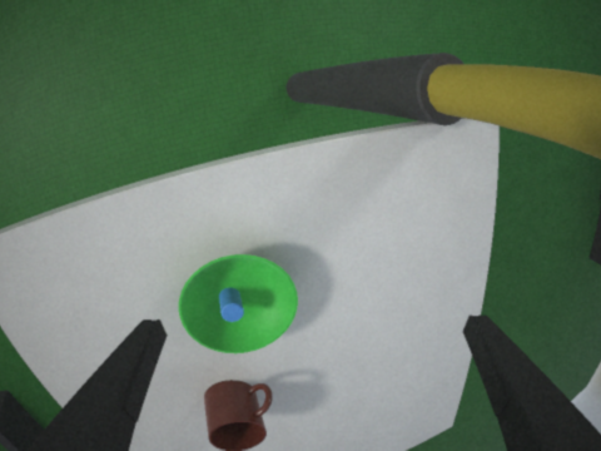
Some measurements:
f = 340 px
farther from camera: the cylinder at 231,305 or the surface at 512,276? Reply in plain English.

The surface at 512,276, by depth.

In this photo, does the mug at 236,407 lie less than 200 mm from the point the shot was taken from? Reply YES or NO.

NO

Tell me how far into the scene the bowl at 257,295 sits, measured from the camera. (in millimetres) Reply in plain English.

Maybe 398 mm.

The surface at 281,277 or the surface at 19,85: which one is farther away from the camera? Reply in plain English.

Looks like the surface at 19,85.

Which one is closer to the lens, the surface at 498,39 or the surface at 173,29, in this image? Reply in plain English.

The surface at 173,29, it seems.

